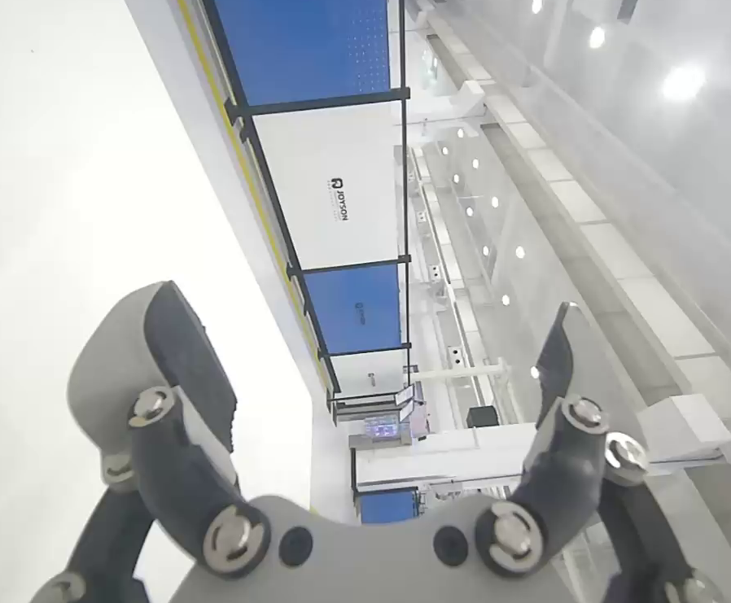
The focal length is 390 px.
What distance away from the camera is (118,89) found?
33.2 cm

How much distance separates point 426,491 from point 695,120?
405.5 centimetres

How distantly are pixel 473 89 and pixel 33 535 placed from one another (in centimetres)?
628.8

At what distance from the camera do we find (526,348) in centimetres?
497.6

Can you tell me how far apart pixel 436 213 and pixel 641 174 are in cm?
328.3

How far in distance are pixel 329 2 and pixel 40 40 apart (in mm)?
2126

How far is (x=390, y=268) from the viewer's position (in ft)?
9.42

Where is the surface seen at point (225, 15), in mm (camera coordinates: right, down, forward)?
(-735, -1504, 1901)

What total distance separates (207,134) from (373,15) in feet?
3.57

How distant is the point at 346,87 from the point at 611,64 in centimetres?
307.8

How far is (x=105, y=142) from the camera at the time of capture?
0.31 m

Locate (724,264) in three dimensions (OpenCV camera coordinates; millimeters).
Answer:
(2735, -289, 2763)

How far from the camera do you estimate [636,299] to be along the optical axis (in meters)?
3.20

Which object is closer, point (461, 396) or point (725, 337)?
point (725, 337)

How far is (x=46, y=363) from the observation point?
0.796 feet

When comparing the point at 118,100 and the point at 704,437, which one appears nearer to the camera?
the point at 118,100

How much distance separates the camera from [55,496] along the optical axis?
24.1cm

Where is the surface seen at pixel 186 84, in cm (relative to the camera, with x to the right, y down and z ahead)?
(-85.2, -103.4, 174.8)

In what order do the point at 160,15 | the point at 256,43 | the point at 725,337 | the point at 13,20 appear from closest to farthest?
the point at 13,20 → the point at 160,15 → the point at 256,43 → the point at 725,337

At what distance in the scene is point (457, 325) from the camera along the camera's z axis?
5.46 m

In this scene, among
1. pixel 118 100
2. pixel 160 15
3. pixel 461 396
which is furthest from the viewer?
pixel 461 396

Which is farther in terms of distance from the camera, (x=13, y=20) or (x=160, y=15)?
(x=160, y=15)

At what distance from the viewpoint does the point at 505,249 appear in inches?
201.60
